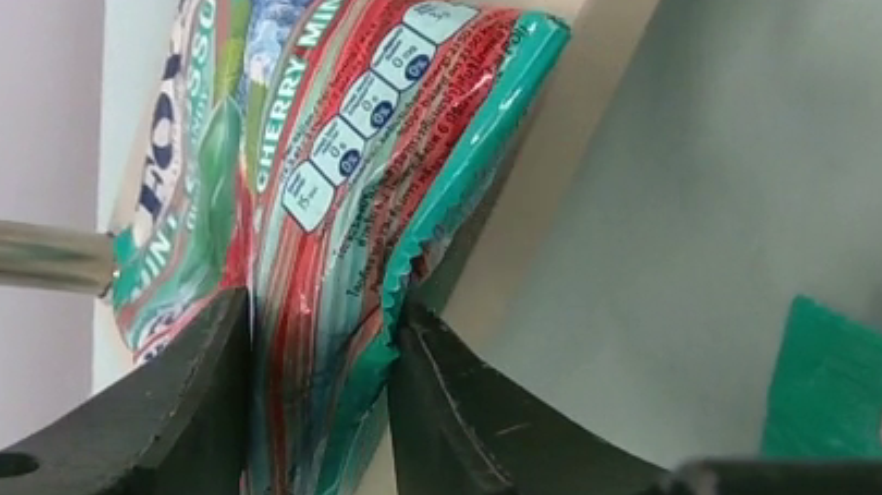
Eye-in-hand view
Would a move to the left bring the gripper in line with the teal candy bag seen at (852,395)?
No.
